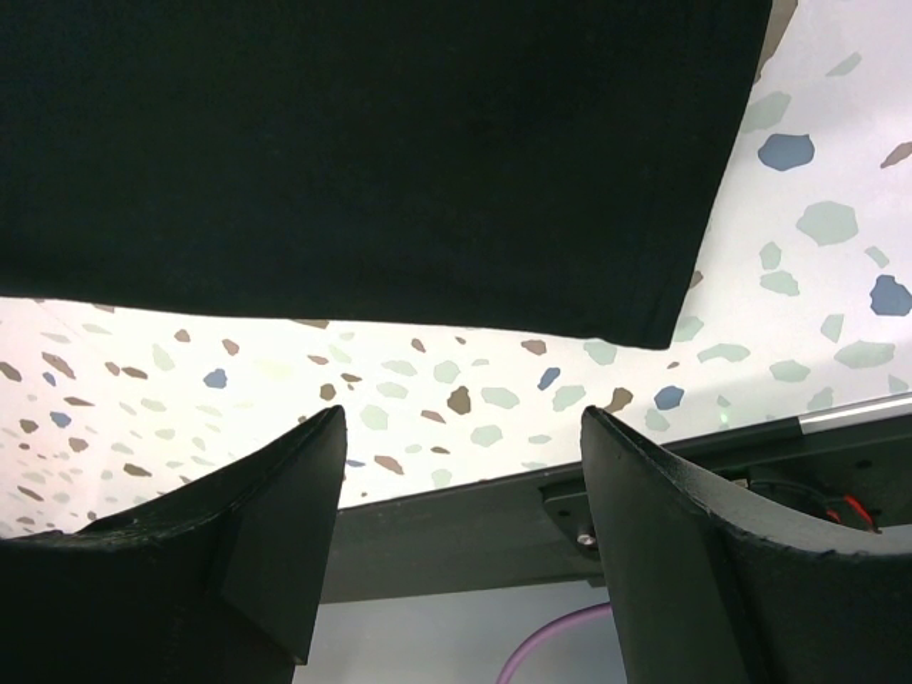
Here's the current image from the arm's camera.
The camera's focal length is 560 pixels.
Question: Verify: TCP axis passes within 0.4 inches of the black cloth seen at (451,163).
Answer: No

Question: Approach-axis distance from fingertips to the black cloth, please. Measure in inches.
Answer: ~3.3 inches

